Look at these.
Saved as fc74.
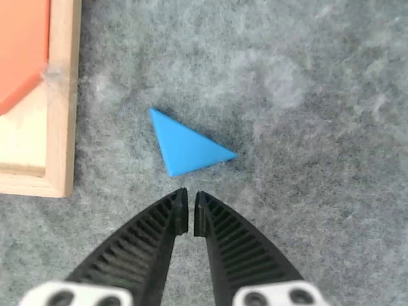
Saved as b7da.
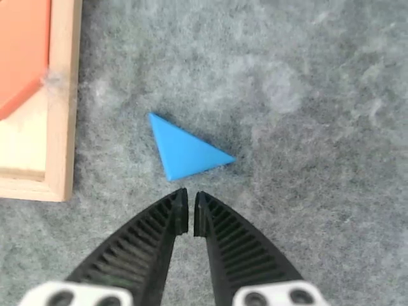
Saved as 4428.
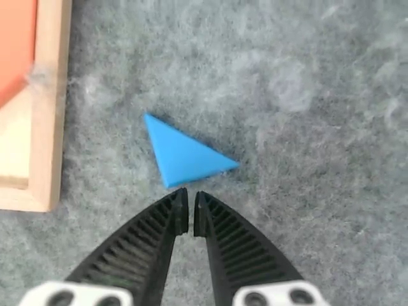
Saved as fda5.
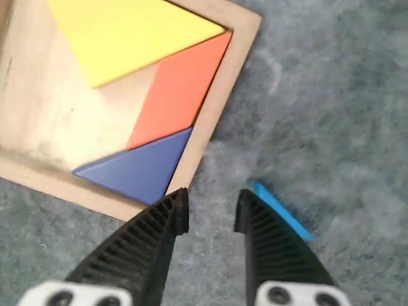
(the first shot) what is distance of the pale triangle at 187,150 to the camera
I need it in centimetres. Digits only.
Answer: 13.6
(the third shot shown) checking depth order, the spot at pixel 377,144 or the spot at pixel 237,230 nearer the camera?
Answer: spot at pixel 237,230
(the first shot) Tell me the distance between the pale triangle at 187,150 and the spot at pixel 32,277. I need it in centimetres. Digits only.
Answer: 10.8
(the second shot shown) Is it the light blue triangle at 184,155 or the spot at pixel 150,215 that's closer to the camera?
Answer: spot at pixel 150,215
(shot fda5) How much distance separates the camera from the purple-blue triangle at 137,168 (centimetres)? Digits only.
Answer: 15.0
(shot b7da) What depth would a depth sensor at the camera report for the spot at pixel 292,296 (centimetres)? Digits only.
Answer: 7.6
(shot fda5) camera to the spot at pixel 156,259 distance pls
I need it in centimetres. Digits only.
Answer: 8.8
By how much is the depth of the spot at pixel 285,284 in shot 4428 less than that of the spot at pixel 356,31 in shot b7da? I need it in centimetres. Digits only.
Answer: 6.2
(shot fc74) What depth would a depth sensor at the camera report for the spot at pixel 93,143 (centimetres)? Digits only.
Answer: 14.2
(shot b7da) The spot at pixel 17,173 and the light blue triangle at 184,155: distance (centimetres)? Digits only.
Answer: 8.2
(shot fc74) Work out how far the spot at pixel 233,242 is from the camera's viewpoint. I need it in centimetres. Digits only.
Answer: 9.8
